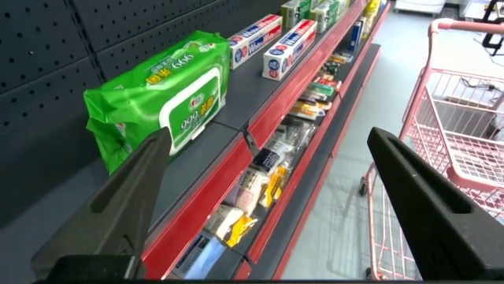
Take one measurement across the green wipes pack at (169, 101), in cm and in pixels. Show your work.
Physical size ≈ 19.2 cm
Endpoints: (96, 141), (229, 69)
Size in pixels = √((229 - 96)² + (141 - 69)²) = 151 px
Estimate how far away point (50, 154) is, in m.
0.353
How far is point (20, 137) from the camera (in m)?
0.383
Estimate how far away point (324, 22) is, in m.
0.617
